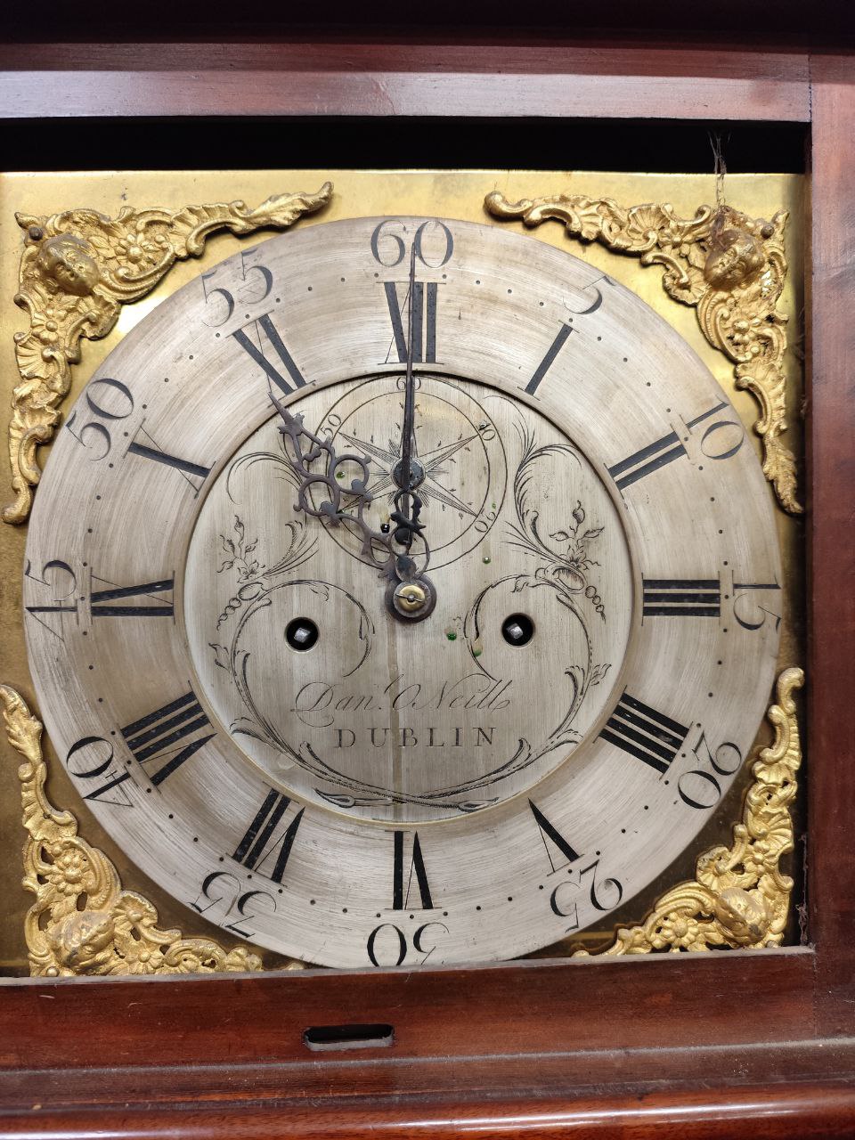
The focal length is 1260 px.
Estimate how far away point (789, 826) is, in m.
0.510
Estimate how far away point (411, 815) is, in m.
0.499
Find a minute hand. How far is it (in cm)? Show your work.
Location: (406, 464)
Edge pixels: (406, 546), (413, 243)
Span in the image = sqrt((413 - 406)^2 + (546 - 243)^2) = 303 px
Actual span ≈ 12.0 cm
Distance from the camera = focal length * actual span / span in the image = 1260 * 12.0 / 303 = 49.9 cm
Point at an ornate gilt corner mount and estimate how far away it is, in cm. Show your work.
Location: (97, 294)
Edge pixels: (4, 520), (325, 183)
Span in the image = sqrt((325 - 4)^2 + (520 - 183)^2) = 465 px
Actual span ≈ 18.7 cm
Distance from the camera = focal length * actual span / span in the image = 1260 * 18.7 / 465 = 50.7 cm
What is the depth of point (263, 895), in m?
0.495
